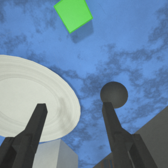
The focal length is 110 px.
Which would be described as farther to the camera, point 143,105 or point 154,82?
point 143,105

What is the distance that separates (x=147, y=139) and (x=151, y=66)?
163.2 cm

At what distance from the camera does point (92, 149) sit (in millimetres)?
342

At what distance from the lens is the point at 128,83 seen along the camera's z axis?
0.21 m

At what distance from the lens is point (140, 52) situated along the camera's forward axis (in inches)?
6.86

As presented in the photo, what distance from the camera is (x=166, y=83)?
20.8 centimetres

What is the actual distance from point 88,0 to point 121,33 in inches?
2.38

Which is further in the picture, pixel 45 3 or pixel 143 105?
pixel 143 105

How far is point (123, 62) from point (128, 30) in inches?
1.87

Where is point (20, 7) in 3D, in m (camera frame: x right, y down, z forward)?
(-0.078, -0.095, 0.137)

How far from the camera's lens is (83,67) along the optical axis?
0.610 ft

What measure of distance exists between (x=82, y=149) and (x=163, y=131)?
56.35 inches

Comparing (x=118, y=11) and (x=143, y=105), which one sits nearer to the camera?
(x=118, y=11)

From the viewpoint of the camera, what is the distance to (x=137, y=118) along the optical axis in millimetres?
263

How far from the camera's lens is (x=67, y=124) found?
24.4 cm

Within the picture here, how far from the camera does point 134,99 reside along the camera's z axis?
9.02 inches

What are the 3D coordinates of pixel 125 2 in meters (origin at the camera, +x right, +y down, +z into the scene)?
(0.051, -0.099, 0.138)
